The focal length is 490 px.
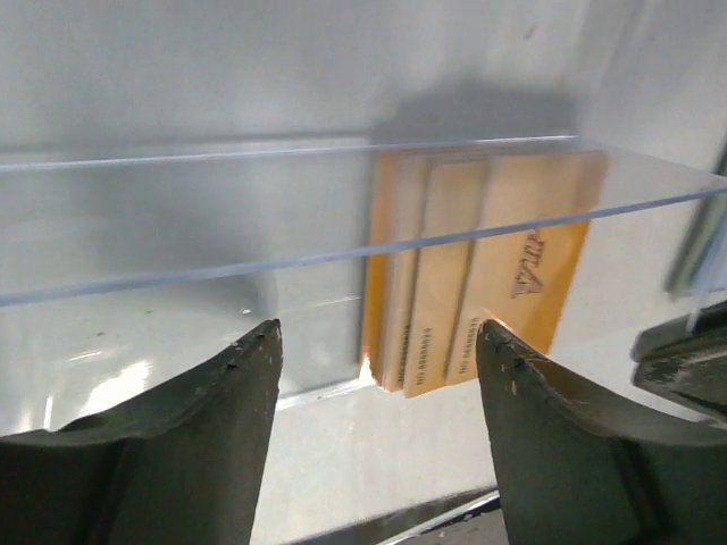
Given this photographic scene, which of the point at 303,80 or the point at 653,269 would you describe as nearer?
the point at 303,80

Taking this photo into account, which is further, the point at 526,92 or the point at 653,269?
the point at 653,269

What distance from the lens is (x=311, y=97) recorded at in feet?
0.43

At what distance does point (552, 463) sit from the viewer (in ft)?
0.28

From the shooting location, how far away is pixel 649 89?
0.18 meters

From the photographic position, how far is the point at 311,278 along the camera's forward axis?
0.16m

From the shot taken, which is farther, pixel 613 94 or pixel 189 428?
pixel 613 94

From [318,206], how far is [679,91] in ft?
0.52

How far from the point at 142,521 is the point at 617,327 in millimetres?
251

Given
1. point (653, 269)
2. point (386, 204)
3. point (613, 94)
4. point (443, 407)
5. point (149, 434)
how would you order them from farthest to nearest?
1. point (653, 269)
2. point (443, 407)
3. point (613, 94)
4. point (386, 204)
5. point (149, 434)

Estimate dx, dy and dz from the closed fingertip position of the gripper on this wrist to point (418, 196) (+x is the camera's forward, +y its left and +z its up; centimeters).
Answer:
(0.4, -1.3, 4.3)

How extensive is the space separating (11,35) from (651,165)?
221 millimetres

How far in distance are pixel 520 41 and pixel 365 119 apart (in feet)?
0.19

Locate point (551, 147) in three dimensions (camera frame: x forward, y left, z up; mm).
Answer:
(175, -69, 46)

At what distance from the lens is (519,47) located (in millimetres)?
151

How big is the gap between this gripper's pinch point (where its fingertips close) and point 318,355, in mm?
32

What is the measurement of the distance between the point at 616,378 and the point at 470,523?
120 mm

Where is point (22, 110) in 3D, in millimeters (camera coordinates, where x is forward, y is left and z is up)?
(106, 72, 34)

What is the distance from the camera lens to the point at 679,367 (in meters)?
0.15

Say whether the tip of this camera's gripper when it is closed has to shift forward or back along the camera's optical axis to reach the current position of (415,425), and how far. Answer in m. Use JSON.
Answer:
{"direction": "forward", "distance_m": 0.066}

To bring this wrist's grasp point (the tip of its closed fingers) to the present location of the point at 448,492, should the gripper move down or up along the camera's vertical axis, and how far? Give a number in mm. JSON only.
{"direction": "down", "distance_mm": 97}

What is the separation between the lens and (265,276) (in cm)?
14.8

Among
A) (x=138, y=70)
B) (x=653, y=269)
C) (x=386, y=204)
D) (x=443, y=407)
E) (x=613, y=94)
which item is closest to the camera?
(x=138, y=70)

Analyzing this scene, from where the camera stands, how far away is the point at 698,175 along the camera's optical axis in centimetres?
22.2

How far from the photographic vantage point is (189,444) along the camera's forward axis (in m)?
0.08

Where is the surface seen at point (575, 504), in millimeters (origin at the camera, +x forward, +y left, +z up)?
(74, -33, -36)

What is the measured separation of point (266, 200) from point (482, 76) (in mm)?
77
